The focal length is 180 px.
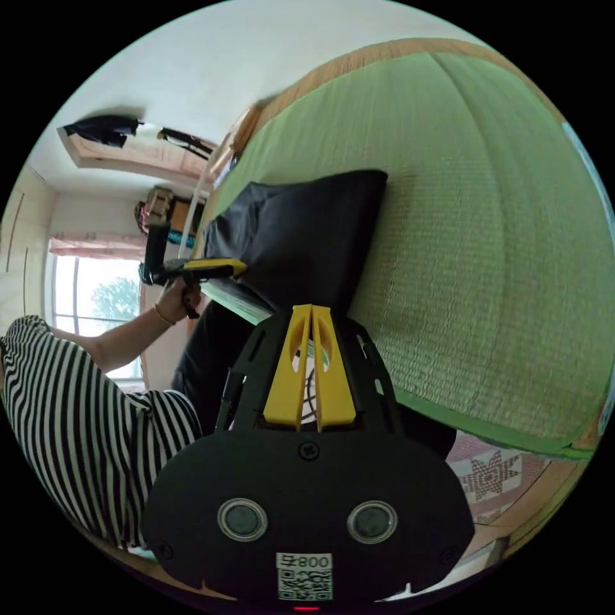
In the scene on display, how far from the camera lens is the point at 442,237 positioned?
0.416ft

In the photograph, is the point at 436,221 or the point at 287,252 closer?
the point at 436,221

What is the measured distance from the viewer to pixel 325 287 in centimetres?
19.4

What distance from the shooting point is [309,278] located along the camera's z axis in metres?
0.21

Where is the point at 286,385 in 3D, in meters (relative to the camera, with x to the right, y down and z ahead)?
(-0.010, 0.029, 0.070)

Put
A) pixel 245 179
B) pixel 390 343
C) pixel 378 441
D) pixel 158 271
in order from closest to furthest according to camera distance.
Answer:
pixel 378 441 < pixel 390 343 < pixel 158 271 < pixel 245 179

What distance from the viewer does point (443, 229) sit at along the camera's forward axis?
0.411ft

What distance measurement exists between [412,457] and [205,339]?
1.550ft

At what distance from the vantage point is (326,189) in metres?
0.19

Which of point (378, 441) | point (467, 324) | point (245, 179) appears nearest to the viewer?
point (378, 441)

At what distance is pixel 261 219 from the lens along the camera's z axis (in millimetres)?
319

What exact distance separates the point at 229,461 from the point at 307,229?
240 millimetres

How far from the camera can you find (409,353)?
14.3 cm

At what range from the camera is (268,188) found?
0.31m

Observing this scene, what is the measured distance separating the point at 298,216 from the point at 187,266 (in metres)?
0.20

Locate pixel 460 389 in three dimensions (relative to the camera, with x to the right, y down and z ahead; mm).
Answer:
(123, 61, 108)

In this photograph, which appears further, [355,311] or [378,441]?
[355,311]

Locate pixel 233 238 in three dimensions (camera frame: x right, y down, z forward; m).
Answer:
(-0.203, -0.203, 0.430)

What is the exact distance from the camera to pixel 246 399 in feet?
0.21

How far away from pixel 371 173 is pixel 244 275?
0.862ft

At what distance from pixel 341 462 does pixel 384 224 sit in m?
0.20

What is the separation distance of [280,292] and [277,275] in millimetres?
30

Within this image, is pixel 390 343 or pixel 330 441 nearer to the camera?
pixel 330 441
